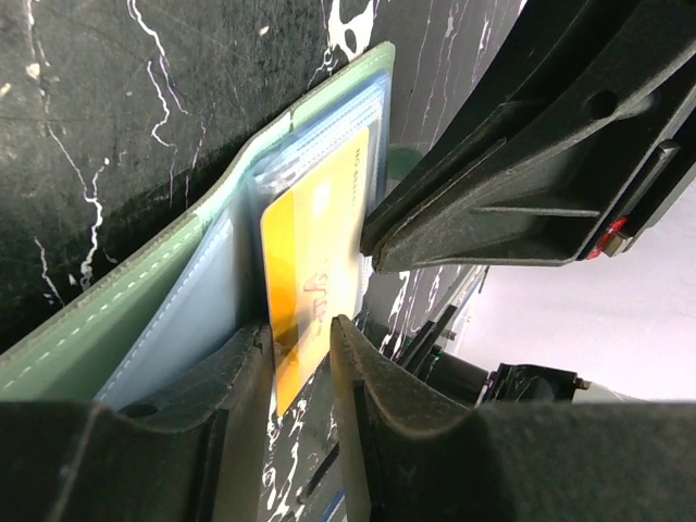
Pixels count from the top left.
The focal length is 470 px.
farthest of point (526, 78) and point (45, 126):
point (526, 78)
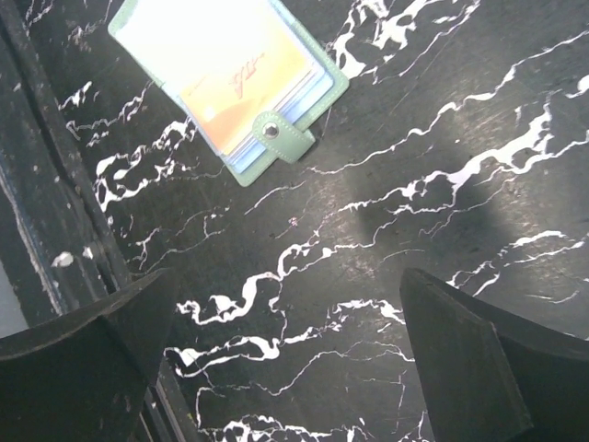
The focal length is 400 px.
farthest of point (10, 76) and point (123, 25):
point (10, 76)
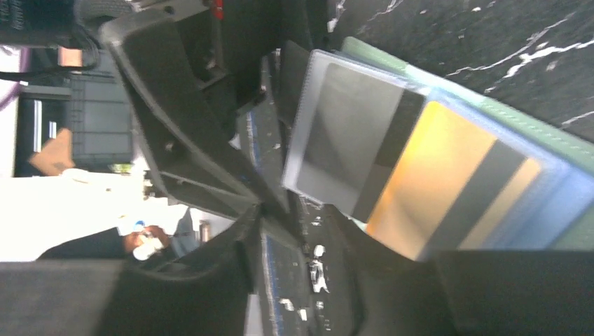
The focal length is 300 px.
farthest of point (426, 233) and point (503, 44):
point (426, 233)
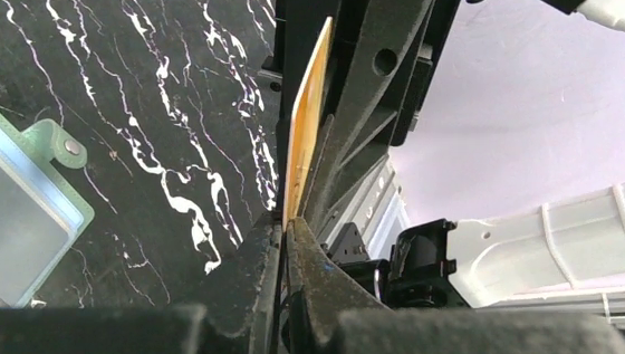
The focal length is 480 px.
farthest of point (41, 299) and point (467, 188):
point (467, 188)
